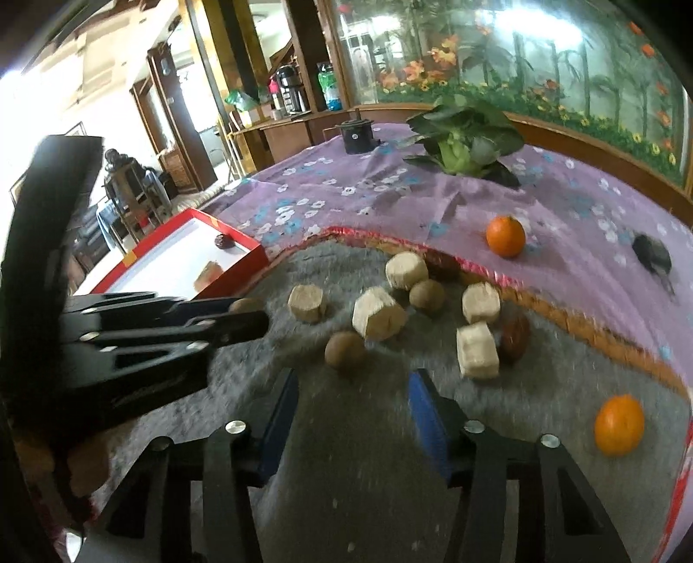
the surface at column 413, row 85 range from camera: 91.6cm
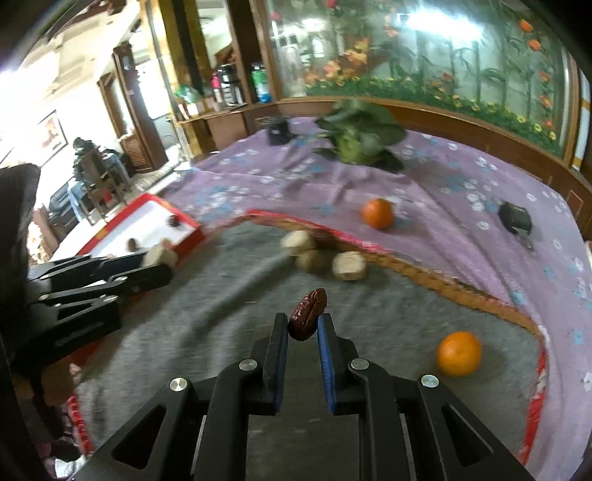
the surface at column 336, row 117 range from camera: 29.4cm
